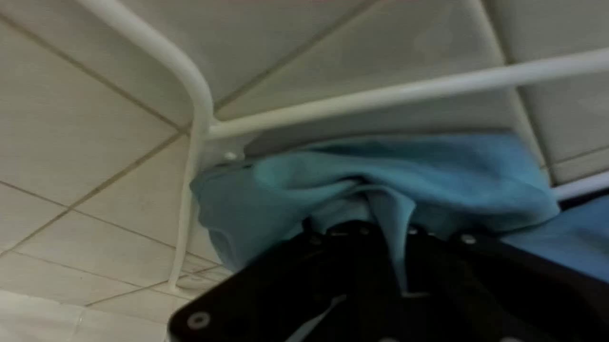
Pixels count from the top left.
| the spot at pixel (171, 118) camera depth (mm) | 137 |
| the spot at pixel (198, 249) camera depth (mm) | 241 |
| the spot at pixel (35, 19) camera depth (mm) | 105 |
| the spot at pixel (251, 81) camera depth (mm) | 118 |
| the spot at pixel (402, 263) camera depth (mm) | 115 |
